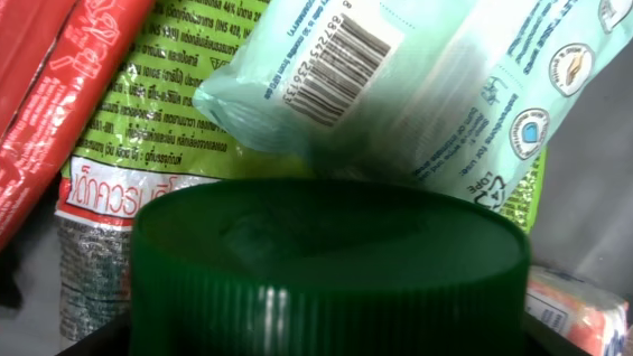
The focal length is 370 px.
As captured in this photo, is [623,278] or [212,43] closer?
[212,43]

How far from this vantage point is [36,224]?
4.25 inches

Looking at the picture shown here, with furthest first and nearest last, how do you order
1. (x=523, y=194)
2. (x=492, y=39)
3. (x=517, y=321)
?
(x=523, y=194) > (x=492, y=39) > (x=517, y=321)

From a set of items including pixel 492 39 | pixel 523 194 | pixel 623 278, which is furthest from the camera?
pixel 623 278

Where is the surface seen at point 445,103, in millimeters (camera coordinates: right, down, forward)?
(29, -17, 82)

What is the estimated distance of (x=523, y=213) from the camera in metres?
0.106

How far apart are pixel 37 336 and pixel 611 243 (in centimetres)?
19.6

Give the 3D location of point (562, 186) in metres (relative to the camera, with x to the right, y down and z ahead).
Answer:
(0.085, 0.003, 0.122)

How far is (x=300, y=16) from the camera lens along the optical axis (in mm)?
77

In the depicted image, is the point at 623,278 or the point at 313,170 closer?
the point at 313,170

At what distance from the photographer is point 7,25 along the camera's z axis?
75 millimetres

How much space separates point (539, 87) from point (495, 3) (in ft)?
0.076

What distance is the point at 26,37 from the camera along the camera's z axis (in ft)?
0.249

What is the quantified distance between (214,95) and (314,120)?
0.024 m

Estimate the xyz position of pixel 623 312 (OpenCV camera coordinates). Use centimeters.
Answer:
(8.8, 3.9, 10.1)

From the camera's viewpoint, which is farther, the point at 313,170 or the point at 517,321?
the point at 313,170

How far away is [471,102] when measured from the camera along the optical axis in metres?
0.083

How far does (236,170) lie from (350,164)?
2.9cm

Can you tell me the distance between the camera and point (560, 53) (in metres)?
0.085

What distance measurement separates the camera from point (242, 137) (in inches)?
3.60

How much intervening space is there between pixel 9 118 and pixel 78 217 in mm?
26

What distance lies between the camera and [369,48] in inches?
3.09
